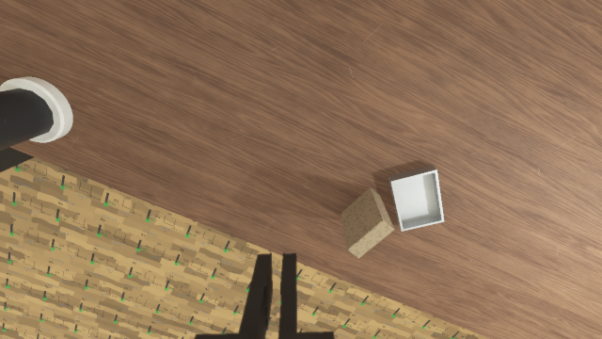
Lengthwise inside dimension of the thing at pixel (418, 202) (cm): 8.7 cm
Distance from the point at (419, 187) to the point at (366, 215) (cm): 10.6 cm
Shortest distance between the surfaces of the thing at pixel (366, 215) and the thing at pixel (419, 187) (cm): 1.8 cm
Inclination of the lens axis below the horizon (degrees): 65°
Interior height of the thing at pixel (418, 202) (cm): 1.4 cm
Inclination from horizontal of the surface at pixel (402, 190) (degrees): 0°
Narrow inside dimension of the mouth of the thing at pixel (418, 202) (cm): 6.0 cm
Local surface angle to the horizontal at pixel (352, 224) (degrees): 90°
